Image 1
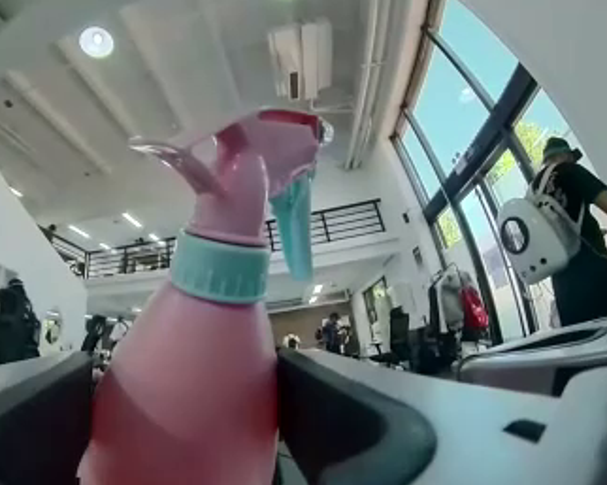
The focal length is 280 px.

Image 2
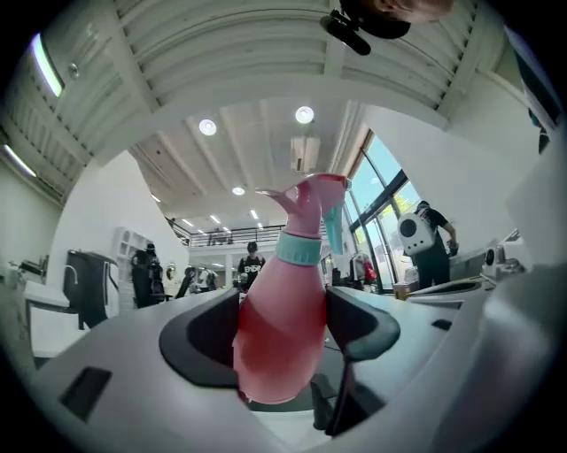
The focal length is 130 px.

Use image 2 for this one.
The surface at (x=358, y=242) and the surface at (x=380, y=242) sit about 1.34 metres from each other.
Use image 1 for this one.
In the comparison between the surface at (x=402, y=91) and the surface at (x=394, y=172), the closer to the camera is the surface at (x=402, y=91).
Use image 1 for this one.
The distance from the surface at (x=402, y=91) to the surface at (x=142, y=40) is 4.85 metres.
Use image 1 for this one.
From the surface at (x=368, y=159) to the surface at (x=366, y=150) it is 0.33 metres.
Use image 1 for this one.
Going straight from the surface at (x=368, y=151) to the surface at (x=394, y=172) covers 1.21 metres.
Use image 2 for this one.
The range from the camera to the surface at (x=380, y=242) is 3.63 metres.
